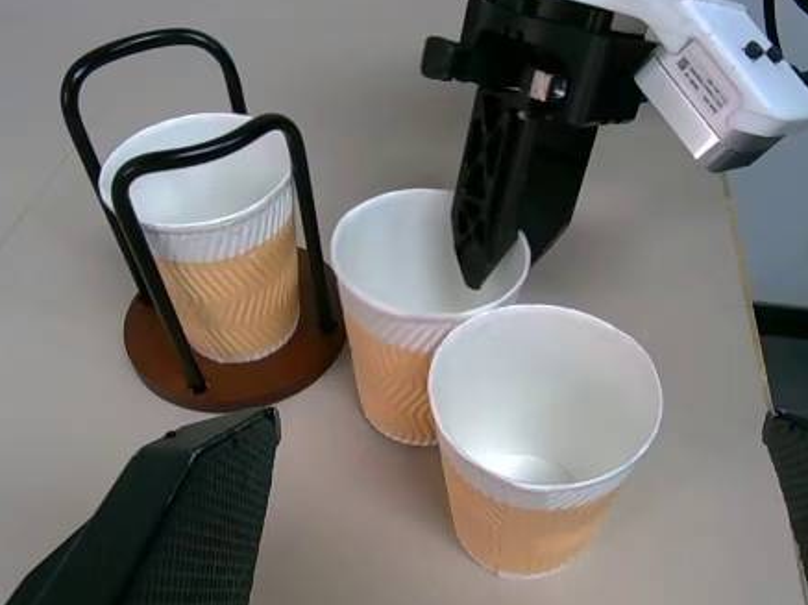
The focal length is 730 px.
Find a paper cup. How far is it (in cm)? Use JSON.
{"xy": [546, 400], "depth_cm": 26.6}
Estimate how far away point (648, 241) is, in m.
0.380
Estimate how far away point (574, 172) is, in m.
0.279
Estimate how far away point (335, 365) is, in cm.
32.9
